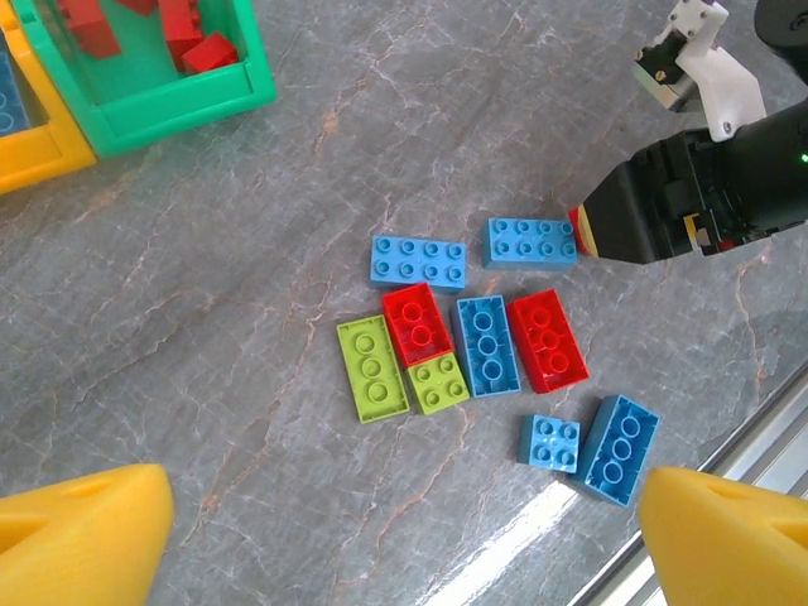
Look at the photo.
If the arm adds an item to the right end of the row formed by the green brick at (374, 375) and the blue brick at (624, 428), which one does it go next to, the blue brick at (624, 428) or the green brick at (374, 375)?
the blue brick
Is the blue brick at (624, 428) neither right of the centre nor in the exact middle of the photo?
no
